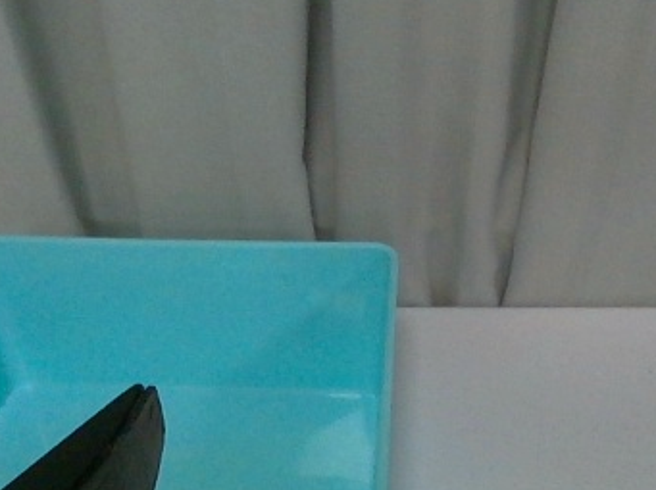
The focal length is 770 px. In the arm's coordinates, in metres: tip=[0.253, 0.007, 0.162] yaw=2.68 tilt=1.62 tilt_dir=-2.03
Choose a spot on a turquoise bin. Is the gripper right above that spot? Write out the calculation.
Turquoise bin: at (264, 339)
Where the gripper would land: below the picture
Offset right in the picture: about -0.077 m
Offset up in the picture: about 0.282 m
Picture right, in the arm's axes = (cos(yaw), sin(yaw)) = (cos(2.68), sin(2.68)) = (-0.895, 0.445)
Picture up, in the arm's axes = (-sin(yaw), cos(yaw)) = (-0.445, -0.895)
Move = offset right * picture right + offset up * picture up = -0.077 * (-0.895, 0.445) + 0.282 * (-0.445, -0.895) = (-0.057, -0.287) m
Goal = tip + move = (0.253, 0.007) + (-0.057, -0.287) = (0.196, -0.280) m
Distance to move = sqrt((-0.057)^2 + (-0.287)^2) = 0.293 m
Lined up (within 0.02 m)? 0.293 >= 0.02, so no
